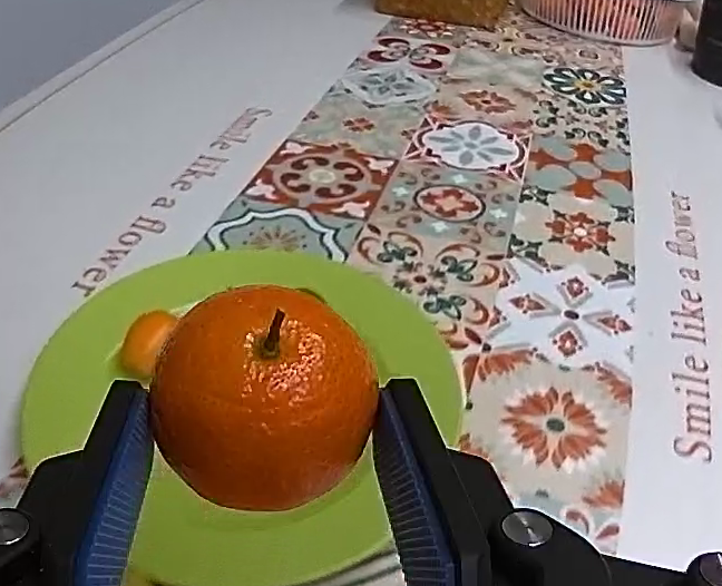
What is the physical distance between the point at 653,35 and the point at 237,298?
0.838m

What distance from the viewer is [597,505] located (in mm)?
316

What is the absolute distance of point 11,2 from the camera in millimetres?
1109

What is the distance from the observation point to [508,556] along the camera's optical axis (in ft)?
0.267

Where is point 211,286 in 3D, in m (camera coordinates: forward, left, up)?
(0.397, 0.087, 0.003)

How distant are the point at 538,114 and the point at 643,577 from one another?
594 mm

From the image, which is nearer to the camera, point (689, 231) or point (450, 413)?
point (450, 413)

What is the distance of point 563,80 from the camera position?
690mm

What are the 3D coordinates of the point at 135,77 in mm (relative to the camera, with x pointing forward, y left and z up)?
(661, 232, 223)

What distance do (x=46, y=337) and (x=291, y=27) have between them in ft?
1.779

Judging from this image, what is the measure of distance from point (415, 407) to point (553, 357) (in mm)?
297

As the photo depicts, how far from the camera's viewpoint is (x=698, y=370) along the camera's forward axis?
15.11 inches

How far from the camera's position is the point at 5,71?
3.784ft

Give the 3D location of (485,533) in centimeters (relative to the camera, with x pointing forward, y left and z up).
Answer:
(8.6, -1.7, -3.2)

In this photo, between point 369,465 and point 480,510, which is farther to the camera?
point 369,465

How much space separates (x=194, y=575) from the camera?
0.851 ft

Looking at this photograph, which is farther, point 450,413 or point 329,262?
point 329,262

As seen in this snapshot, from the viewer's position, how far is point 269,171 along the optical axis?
529 mm

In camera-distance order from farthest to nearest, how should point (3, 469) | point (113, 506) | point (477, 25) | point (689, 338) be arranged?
point (477, 25) > point (689, 338) > point (3, 469) > point (113, 506)

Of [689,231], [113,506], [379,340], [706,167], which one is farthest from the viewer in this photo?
[706,167]

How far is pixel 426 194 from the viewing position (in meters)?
0.511

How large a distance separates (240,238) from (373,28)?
0.437m

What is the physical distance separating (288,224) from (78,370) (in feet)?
0.621
